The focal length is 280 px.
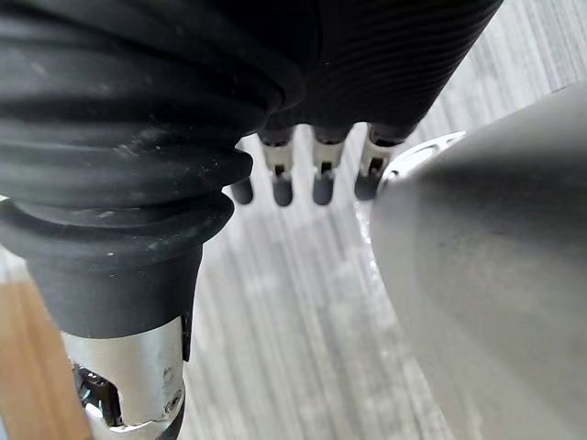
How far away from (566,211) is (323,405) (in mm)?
719

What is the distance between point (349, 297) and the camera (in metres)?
0.61

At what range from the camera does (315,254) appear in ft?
2.04

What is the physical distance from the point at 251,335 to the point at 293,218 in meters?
0.32

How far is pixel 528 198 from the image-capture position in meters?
0.11

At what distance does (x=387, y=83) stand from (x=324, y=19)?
0.103 ft

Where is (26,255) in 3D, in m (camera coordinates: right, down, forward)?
(-0.048, 0.004, 0.051)

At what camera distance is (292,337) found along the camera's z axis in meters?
0.67

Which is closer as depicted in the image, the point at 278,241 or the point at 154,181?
the point at 154,181

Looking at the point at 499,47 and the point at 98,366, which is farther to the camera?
the point at 499,47

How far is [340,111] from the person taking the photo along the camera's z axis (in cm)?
9.1

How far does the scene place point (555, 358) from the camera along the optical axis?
0.09 metres

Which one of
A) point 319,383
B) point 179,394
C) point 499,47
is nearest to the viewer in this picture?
point 179,394

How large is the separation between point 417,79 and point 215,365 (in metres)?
0.81

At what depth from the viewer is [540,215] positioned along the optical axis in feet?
0.33

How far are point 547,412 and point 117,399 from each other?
13.9cm

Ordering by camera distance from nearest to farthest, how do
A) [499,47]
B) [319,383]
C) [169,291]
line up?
[169,291], [499,47], [319,383]

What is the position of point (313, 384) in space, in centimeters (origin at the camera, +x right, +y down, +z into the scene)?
(6.4, 37.0, 66.7)

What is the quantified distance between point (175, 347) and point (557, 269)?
0.411 ft

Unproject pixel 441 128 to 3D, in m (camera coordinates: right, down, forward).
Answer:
(0.289, -0.191, 0.516)

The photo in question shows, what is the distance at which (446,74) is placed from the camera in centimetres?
8.3

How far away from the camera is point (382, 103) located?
0.09 meters

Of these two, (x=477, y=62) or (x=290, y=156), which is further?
(x=477, y=62)
